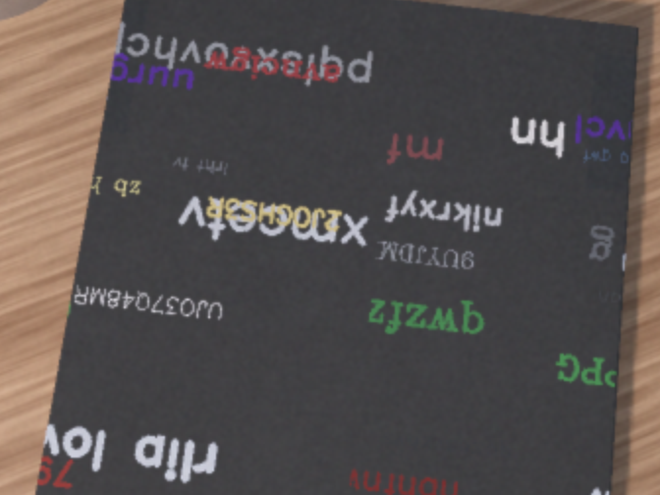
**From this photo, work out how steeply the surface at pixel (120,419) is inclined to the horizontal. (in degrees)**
0

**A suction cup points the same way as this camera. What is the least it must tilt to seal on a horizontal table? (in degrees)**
7

